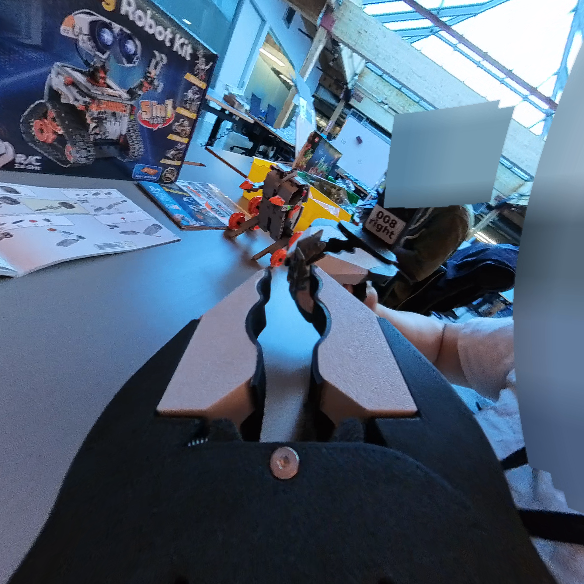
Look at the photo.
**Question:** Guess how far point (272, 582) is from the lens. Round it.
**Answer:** 0.04 m.

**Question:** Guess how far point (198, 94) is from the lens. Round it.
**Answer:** 0.40 m.

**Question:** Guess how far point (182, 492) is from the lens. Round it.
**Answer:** 0.05 m.

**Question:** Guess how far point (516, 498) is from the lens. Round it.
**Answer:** 0.21 m.

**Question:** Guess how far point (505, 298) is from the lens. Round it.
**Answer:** 4.57 m.

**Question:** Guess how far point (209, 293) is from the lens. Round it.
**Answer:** 0.31 m.

